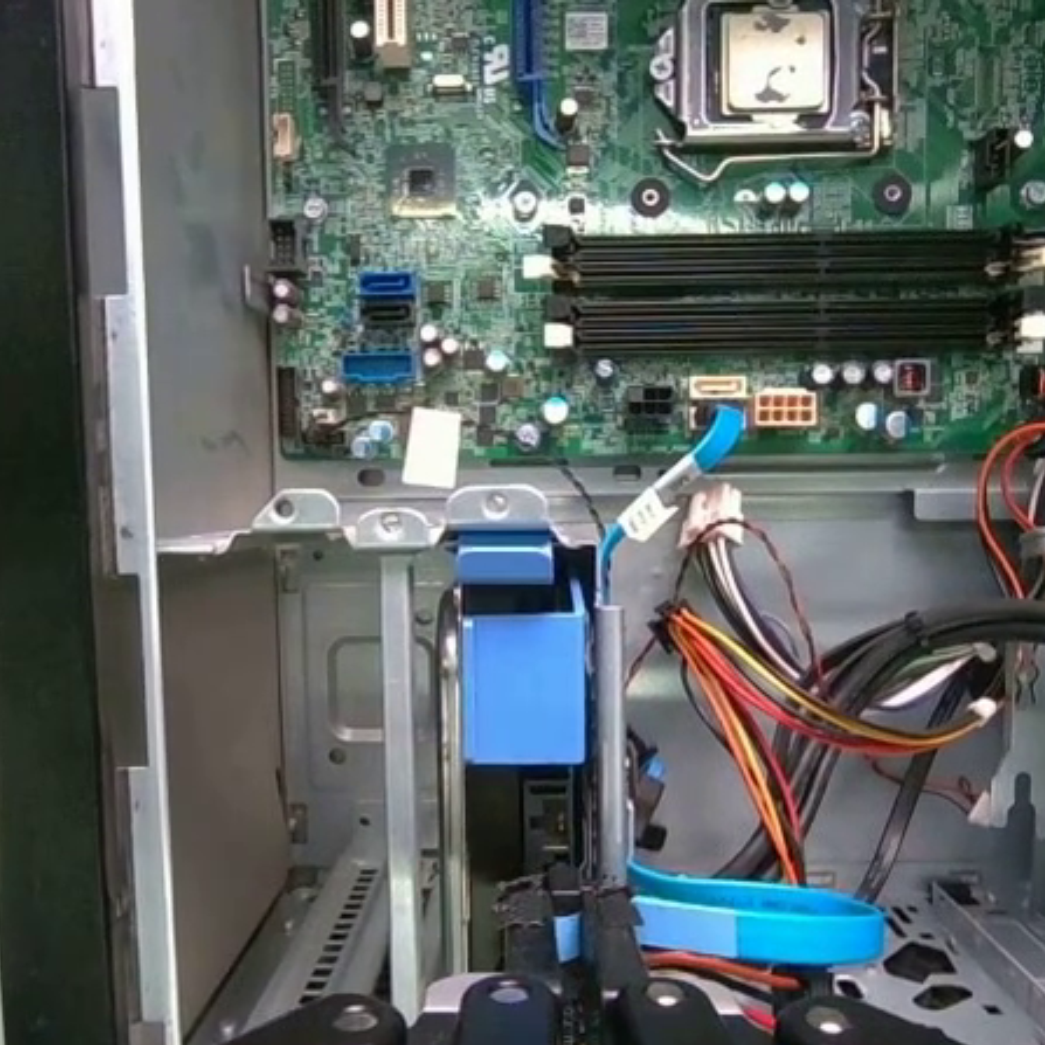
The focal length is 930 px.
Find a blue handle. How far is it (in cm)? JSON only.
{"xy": [751, 922], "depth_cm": 16.6}
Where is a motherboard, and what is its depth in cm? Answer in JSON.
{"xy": [573, 223], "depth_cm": 29.3}
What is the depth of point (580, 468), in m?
0.305
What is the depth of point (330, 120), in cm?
29.3
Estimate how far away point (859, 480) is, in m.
0.305
